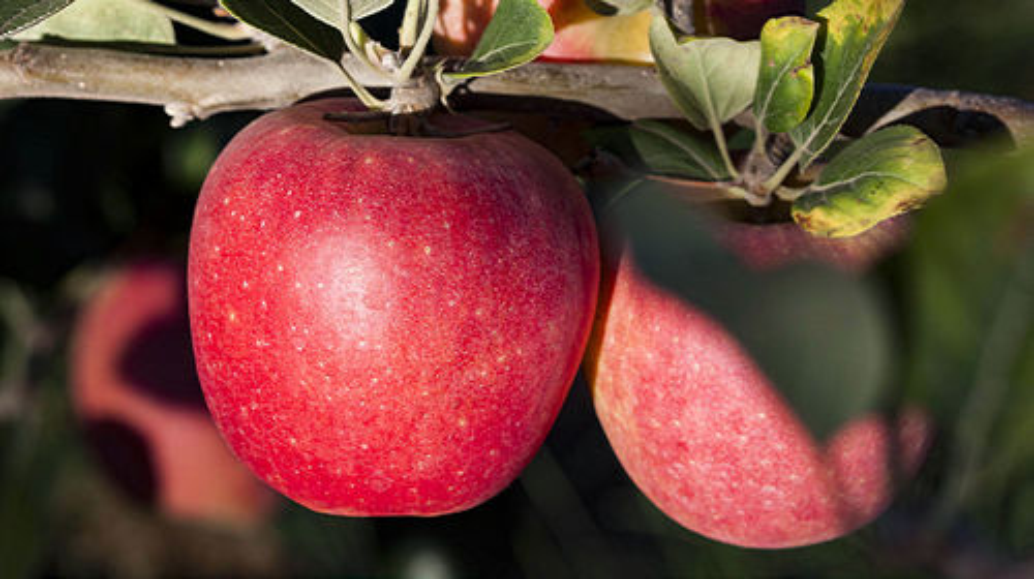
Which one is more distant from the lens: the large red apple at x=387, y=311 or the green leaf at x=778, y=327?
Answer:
large red apple
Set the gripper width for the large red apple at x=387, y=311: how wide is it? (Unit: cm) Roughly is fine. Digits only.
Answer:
8
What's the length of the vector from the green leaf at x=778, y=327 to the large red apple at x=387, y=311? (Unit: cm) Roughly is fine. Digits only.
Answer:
9
